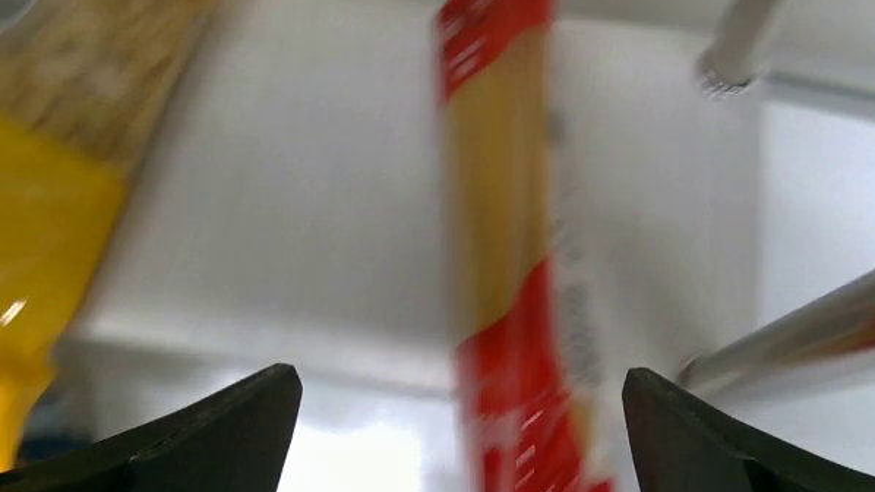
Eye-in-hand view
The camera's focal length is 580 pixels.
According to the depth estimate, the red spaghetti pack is 20 cm from the camera.
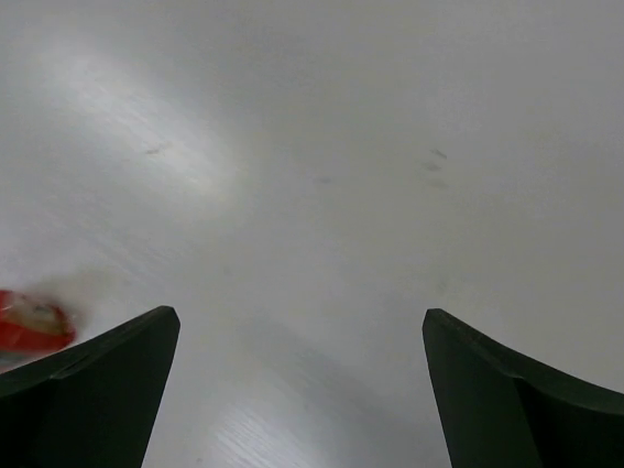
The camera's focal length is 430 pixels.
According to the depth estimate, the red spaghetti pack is 24 cm from the camera.
